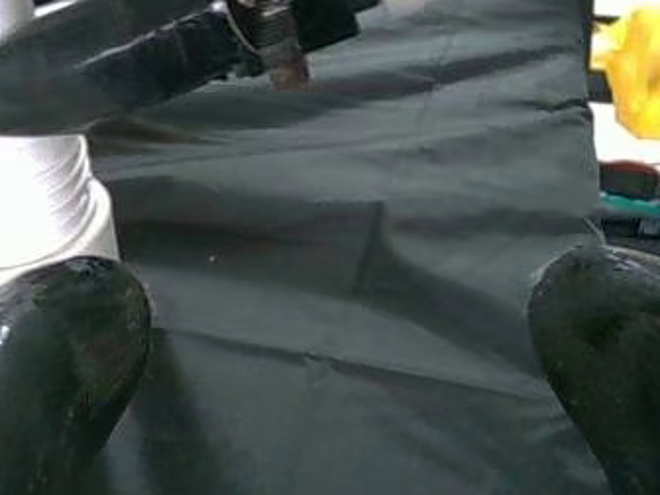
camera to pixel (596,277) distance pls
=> Approx. 0.088m
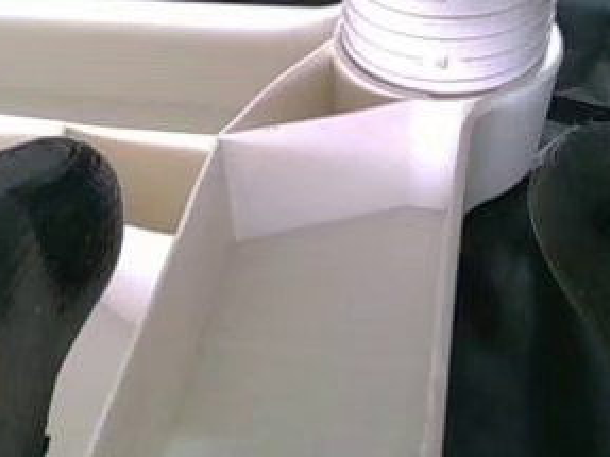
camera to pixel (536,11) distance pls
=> Approx. 0.181m
